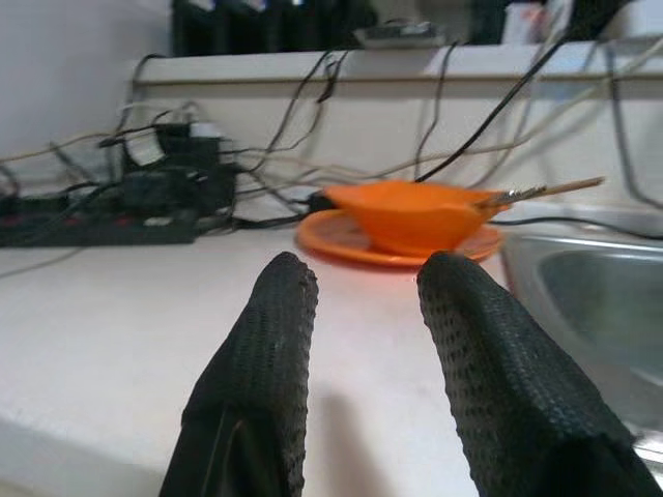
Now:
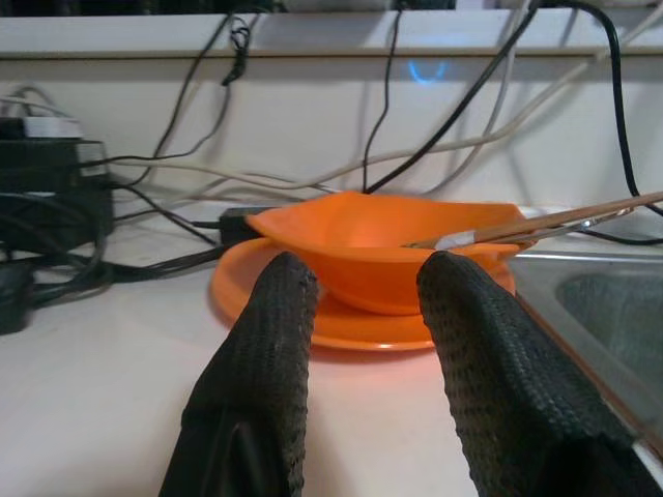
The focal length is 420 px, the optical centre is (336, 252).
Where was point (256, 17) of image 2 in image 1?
[345, 53]
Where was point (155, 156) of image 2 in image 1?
[269, 149]
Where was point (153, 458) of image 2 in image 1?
hidden
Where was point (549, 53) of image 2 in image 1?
[570, 77]
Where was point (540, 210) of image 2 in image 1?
[564, 205]
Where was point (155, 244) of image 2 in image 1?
[264, 212]
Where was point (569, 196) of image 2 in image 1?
[591, 194]
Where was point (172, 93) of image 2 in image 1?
[283, 107]
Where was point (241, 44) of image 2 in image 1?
[333, 73]
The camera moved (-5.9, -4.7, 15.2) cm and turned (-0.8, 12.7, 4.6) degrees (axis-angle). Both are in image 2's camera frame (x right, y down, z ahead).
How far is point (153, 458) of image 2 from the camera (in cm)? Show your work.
Match in image 1: hidden, so can't triangulate
Depth by eye ≈ 16.4 cm
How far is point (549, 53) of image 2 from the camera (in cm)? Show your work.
Match in image 1: (570, 77)
Lens distortion: small
Without the rotation = (570, 77) rotated by (0.8, -12.7, -4.6) degrees = (448, 72)
Disparity in x = 448 - 549 = -101 px
Pixels from centre = 448 - 336 = 112 px
Depth = (focal length * move right - pixels from centre * move ahead) / disparity = (420 * (-5.9) - 112 * 15.2) / (-101) = (-2478 - 1702.4) / (-101) = -4180.4 / (-101) = 41.4 cm
